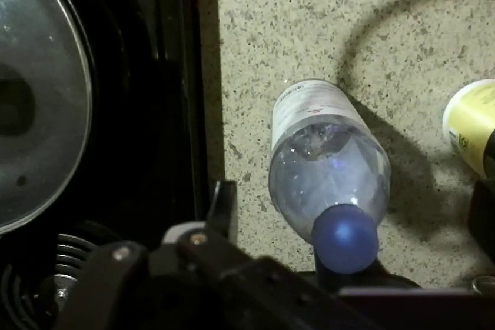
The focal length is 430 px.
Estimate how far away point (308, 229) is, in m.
0.244
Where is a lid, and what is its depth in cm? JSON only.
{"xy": [345, 236], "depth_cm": 21.7}
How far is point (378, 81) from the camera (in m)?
0.429
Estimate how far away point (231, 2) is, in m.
0.405
